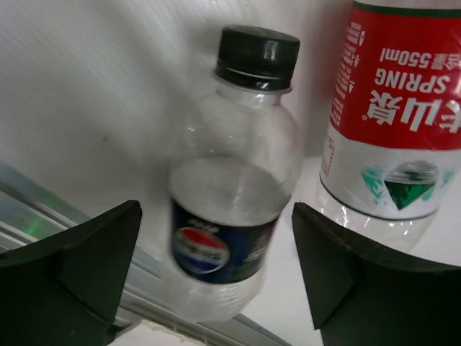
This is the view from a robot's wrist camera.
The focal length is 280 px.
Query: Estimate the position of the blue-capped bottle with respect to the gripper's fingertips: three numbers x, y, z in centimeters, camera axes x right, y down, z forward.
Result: (0.9, -1.8, -3.5)
